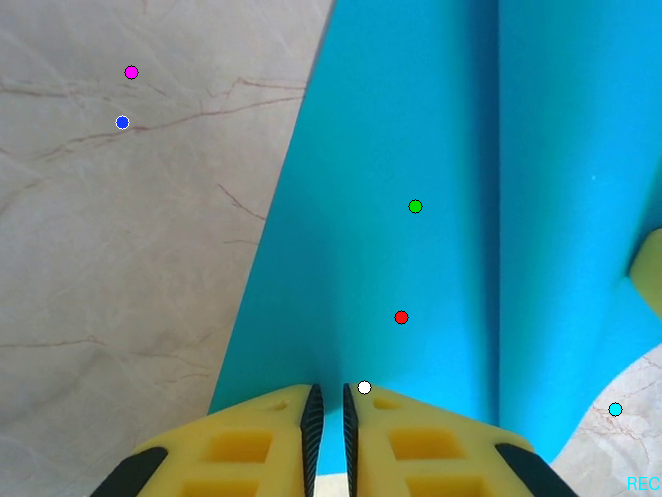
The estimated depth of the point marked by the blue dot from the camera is 6 cm.
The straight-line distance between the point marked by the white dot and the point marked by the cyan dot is 15 cm.
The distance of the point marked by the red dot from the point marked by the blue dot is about 7 cm.
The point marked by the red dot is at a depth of 9 cm.
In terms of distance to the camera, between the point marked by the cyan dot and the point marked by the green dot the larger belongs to the point marked by the cyan dot.
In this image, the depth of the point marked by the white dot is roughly 8 cm.
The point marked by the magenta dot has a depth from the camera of 6 cm.
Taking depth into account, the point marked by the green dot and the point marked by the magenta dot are 6 cm apart.
